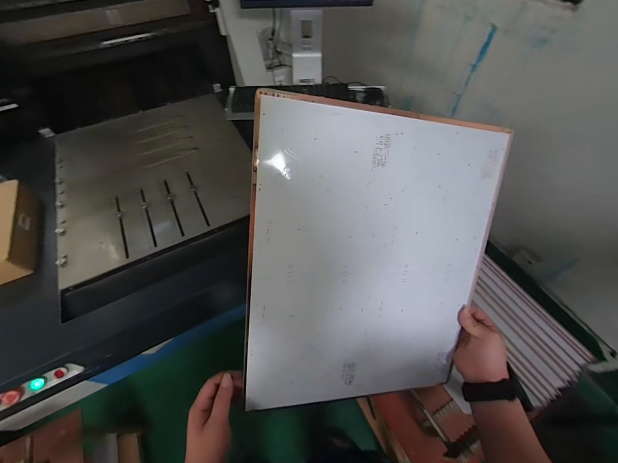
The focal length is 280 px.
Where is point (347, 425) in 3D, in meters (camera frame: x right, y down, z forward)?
(0.167, 0.842, 1.214)

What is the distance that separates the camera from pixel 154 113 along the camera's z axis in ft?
3.950

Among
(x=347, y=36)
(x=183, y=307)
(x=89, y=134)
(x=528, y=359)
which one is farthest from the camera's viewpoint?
(x=347, y=36)

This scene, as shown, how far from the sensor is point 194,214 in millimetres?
881

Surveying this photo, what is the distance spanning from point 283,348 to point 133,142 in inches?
42.27

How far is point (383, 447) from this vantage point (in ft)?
3.514

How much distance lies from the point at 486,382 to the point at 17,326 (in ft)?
3.519

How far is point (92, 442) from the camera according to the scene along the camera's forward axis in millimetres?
986

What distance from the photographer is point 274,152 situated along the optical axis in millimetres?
317

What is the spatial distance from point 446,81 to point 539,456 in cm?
153.2

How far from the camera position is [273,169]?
12.66 inches

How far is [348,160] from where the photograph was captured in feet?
1.112

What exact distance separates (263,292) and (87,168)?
1.035 meters

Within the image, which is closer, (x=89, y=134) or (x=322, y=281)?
(x=322, y=281)

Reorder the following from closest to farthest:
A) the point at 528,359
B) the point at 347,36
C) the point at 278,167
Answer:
the point at 278,167 < the point at 528,359 < the point at 347,36

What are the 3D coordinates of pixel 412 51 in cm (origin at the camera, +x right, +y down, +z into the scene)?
(56.9, -99.3, 154.5)

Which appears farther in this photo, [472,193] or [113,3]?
[113,3]

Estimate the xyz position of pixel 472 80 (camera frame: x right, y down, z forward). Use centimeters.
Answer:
(77.2, -71.0, 131.9)

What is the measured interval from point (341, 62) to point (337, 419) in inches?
85.00

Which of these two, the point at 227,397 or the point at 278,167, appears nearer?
the point at 278,167

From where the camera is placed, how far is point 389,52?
168.3 centimetres

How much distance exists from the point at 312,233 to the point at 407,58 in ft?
5.472

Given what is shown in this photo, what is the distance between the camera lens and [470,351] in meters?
0.435
